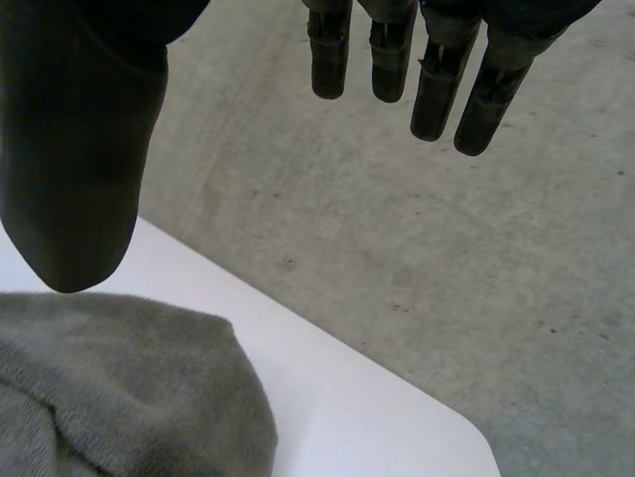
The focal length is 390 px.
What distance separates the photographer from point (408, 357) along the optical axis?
680 millimetres

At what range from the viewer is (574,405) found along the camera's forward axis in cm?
64.0

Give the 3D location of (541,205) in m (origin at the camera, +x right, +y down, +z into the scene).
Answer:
(0.351, -0.046, 0.600)

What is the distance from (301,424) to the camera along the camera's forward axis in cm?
45.0

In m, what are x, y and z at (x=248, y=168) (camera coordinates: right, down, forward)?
(-0.113, -0.116, 0.678)

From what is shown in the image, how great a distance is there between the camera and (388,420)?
1.790 feet

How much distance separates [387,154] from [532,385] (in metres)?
0.45

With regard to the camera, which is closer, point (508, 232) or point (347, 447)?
point (347, 447)

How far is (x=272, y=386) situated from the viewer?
0.49 metres

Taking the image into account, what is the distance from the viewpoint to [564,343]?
0.63 m

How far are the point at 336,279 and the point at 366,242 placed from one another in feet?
0.27

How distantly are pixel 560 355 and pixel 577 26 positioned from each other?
50.0cm

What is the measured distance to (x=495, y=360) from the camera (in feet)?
2.14

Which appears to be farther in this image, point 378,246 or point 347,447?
point 378,246

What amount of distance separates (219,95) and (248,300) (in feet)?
1.15

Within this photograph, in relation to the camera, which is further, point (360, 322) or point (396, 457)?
point (360, 322)

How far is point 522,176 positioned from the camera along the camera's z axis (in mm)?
598

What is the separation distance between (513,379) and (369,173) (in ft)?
1.38

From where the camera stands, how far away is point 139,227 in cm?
69.4

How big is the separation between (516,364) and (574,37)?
0.51 m

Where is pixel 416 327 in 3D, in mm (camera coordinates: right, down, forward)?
(175, 157, 668)
